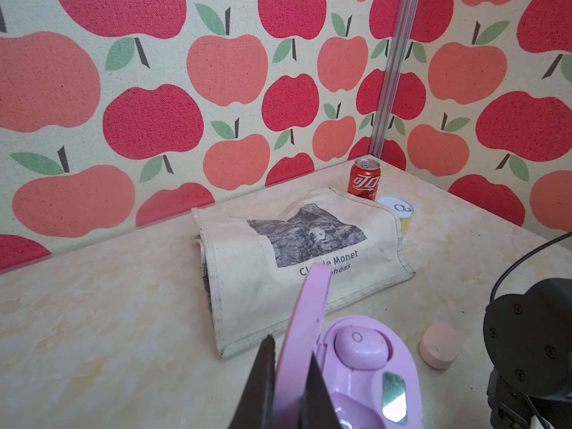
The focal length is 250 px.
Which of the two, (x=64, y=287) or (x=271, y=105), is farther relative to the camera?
(x=271, y=105)

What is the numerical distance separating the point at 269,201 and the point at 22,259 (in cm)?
49.7

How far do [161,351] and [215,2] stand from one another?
0.575m

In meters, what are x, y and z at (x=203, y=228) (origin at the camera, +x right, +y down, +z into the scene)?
(-0.132, 0.020, 0.405)

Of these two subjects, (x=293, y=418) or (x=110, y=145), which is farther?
(x=110, y=145)

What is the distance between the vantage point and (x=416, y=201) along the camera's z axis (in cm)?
66.8

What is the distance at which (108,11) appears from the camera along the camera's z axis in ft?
1.315

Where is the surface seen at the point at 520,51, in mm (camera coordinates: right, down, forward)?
(527, -344, 557)

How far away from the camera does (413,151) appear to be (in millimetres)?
835

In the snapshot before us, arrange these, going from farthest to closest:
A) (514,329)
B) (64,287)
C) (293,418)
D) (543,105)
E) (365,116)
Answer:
(365,116)
(543,105)
(64,287)
(514,329)
(293,418)

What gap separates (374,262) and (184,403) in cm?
33.3

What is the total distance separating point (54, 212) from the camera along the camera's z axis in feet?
1.571

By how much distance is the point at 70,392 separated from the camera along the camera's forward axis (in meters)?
0.309

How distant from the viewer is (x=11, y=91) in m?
0.380

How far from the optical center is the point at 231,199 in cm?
69.3

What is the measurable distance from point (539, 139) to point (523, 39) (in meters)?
0.211

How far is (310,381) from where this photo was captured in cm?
7.3

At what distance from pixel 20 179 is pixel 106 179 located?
0.398 ft

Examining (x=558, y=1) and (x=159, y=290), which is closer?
(x=159, y=290)

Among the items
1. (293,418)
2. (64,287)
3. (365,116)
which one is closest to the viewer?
(293,418)

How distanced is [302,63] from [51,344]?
2.308 feet

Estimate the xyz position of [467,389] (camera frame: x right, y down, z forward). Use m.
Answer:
(0.228, 0.205, 0.328)

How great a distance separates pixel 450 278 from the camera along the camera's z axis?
46.8cm
